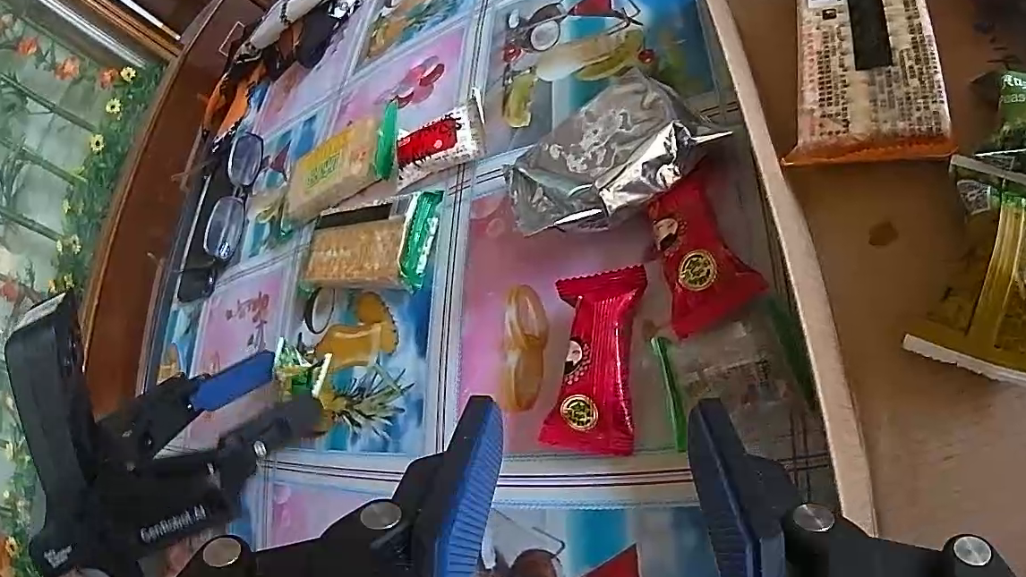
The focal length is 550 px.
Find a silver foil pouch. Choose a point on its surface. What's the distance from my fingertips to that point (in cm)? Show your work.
Where the fingertips would meet: at (595, 418), depth ≈ 12.9 cm
Silver foil pouch: at (609, 165), depth ≈ 20.9 cm
Ahead = object depth - fingertip depth = 20.9 - 12.9 = 8.0 cm
Right of the fingertips ≈ 0.6 cm
Down from the fingertips ≈ -7.6 cm
Straight-line distance = √(ahead² + right² + down²) = √(8.0² + 0.6² + (-7.6)²) = 11.1 cm
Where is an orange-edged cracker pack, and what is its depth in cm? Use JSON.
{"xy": [868, 53], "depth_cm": 17.4}
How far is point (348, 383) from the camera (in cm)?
27.4
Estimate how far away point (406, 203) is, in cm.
26.6
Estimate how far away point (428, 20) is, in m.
0.375
